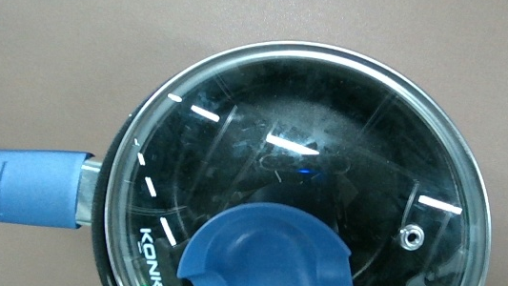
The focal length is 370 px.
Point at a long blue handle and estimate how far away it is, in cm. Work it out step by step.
Position in the image: (33, 183)
Opposite edges: (33, 224), (39, 151)
Apparent size = sqrt((39 - 33)**2 + (224 - 151)**2) = 73 px
Real size ~ 3.5 cm
Depth = focal length * real size / apparent size = 370 * 3.5 / 73 = 17.7 cm
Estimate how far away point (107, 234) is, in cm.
17.1
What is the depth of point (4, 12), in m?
0.238
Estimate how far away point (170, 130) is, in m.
0.170
